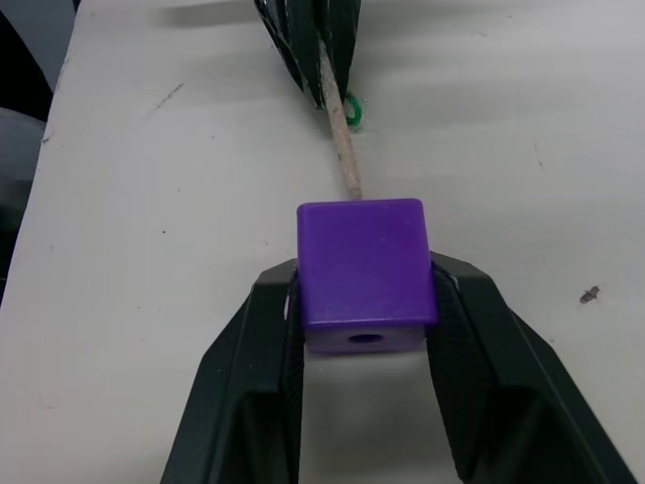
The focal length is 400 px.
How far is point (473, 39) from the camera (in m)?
0.161
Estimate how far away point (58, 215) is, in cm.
12.5
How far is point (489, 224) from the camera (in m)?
0.120
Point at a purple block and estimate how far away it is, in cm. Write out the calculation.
Pixel: (364, 252)
Endpoints: (300, 279), (430, 273)
Apparent span = sqrt((430 - 300)^2 + (279 - 273)^2) = 130 px
Actual span ≈ 2.7 cm
Distance = focal length * actual span / apparent span = 400 * 2.7 / 130 = 8.3 cm
